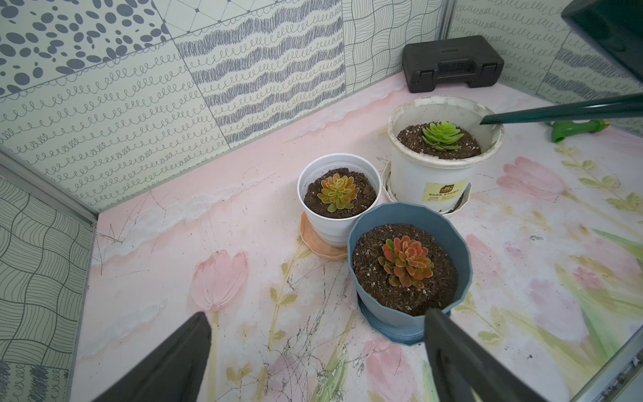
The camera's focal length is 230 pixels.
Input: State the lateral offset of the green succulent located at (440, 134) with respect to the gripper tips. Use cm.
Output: 20.2 centimetres right
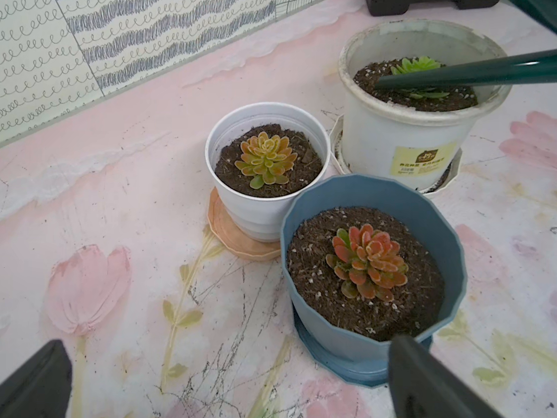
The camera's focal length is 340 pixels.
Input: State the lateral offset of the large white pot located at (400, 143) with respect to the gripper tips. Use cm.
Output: 18.1 centimetres right
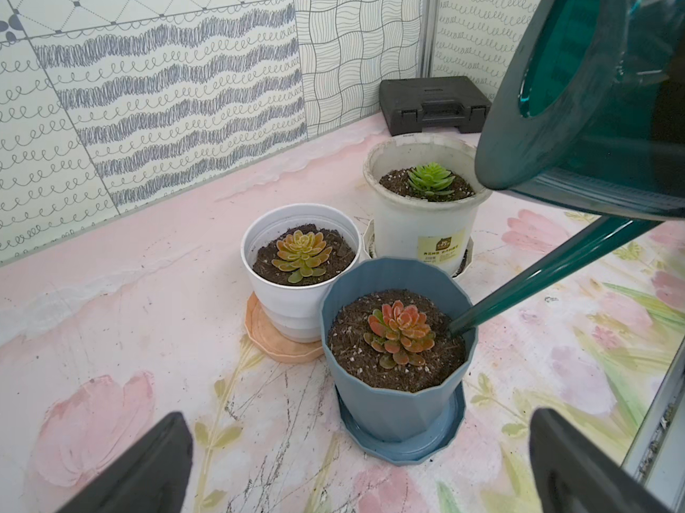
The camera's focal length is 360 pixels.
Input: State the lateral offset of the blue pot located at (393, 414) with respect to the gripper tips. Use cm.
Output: 2.6 centimetres right
